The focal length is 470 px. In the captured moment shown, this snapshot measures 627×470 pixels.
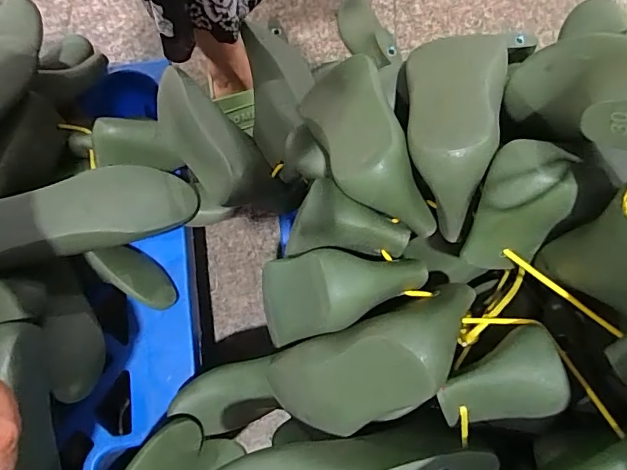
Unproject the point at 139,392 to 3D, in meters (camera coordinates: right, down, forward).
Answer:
(-0.204, 0.184, 0.563)

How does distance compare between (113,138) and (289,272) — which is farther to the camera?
(113,138)

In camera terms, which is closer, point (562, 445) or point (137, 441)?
point (562, 445)

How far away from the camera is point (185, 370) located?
1.857 feet

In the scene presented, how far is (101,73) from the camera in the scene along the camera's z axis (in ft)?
2.085

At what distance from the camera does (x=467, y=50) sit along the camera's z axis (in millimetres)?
370

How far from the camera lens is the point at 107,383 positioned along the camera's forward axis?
1.872 feet

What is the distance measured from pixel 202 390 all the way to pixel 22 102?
0.365m

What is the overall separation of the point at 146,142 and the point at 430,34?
513 millimetres

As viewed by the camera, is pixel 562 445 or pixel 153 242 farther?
pixel 153 242

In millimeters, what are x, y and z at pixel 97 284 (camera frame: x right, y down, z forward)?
(-259, 59, 573)

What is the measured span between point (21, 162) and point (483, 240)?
0.486 m

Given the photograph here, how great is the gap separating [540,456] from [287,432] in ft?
0.729

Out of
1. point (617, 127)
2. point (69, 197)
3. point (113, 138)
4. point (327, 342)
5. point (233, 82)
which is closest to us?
point (617, 127)

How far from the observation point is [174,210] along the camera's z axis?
522 millimetres

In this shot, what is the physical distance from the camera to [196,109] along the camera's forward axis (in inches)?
20.46

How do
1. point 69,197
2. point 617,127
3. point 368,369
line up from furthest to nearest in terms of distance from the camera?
1. point 69,197
2. point 368,369
3. point 617,127

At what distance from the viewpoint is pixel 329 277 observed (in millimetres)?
303

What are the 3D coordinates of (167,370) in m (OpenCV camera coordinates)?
(-0.172, 0.160, 0.565)

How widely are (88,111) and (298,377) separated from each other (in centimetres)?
46.9

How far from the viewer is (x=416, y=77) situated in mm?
358

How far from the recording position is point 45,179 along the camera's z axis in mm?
550

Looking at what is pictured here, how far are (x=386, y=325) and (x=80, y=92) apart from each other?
1.755 feet
